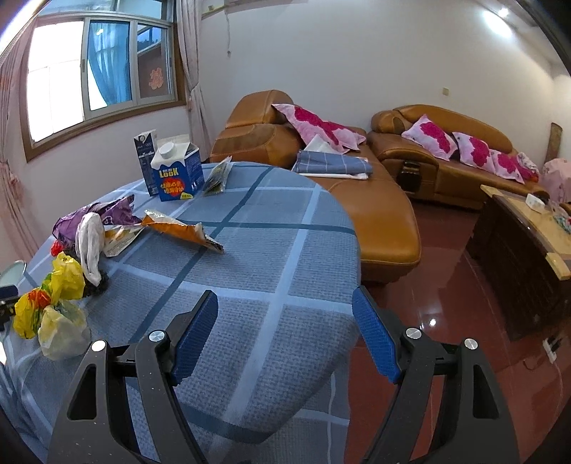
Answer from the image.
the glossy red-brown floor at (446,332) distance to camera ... 68 centimeters
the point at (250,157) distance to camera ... 109 centimeters
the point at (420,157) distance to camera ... 136 centimeters
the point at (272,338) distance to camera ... 14 centimeters
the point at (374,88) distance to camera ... 186 centimeters
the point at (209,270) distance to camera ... 21 centimeters
